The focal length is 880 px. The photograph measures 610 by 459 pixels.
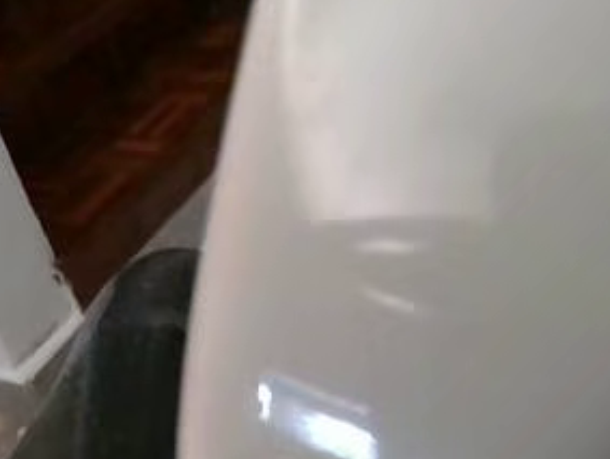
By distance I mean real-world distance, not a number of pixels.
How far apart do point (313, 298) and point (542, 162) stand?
0.02m

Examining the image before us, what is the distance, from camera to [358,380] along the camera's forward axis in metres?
0.07

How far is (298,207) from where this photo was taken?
74 millimetres

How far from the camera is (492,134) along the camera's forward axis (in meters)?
0.07

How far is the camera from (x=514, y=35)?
6.6 cm

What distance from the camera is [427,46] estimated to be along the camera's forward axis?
69 mm

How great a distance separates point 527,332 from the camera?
0.07m

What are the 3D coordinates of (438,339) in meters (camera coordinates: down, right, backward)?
(0.009, 0.010, -0.070)

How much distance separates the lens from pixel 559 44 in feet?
0.21

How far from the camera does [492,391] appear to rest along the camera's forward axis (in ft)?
0.23

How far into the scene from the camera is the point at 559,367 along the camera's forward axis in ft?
0.22

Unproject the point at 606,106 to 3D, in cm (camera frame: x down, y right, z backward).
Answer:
(-0.8, 2.1, -6.5)

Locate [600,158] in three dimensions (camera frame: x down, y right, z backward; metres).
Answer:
(-0.005, 0.021, -0.065)

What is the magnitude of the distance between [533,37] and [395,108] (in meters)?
0.01
